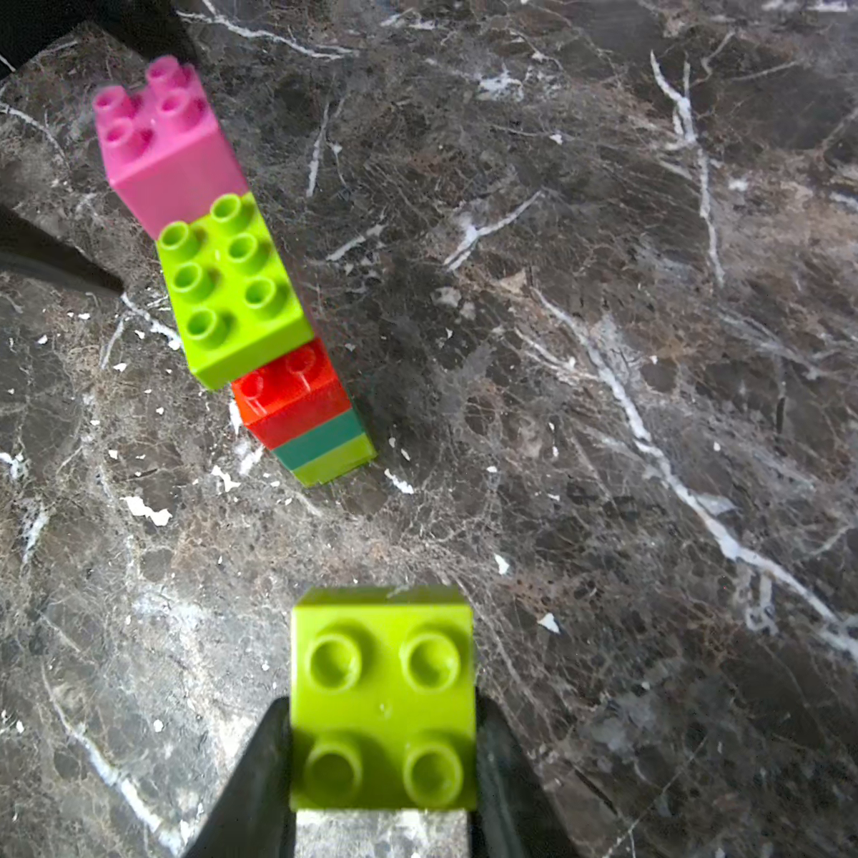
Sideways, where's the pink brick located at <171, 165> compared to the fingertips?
5.6 centimeters left
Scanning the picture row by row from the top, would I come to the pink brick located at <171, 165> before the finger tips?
yes
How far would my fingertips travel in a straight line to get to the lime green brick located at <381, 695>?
1.9 centimeters
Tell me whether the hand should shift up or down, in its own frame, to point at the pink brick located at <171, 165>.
up
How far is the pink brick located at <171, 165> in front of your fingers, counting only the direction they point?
8.0 centimeters
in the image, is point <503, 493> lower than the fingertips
no
